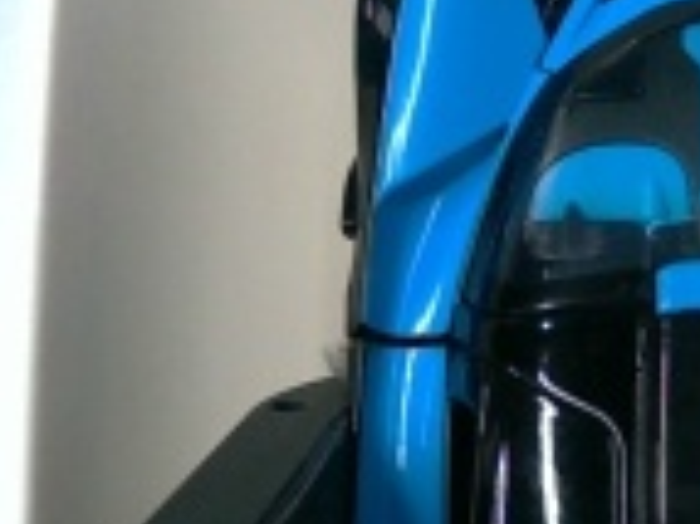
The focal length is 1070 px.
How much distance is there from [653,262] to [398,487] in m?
0.023

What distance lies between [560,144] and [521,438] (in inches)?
0.85

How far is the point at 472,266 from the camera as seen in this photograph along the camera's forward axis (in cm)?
7.6

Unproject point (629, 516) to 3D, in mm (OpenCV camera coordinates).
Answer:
(18, 16, 66)

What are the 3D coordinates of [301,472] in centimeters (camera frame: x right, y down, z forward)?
(-0.3, 1.4, 7.3)

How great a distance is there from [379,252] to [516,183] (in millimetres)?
11

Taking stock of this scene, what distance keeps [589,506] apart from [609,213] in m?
0.021

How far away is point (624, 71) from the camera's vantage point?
0.077m

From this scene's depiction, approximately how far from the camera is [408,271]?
0.253ft

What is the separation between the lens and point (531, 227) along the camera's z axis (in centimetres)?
7.5

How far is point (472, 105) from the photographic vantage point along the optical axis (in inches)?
3.16

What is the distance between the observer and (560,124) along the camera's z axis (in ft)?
0.253

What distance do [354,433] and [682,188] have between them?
0.029 meters

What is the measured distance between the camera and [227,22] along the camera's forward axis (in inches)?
10.99

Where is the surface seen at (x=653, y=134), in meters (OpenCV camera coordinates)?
(0.022, -0.009, 0.075)

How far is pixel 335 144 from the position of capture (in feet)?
0.883

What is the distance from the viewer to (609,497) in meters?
0.067

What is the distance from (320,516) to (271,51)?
21.8 cm
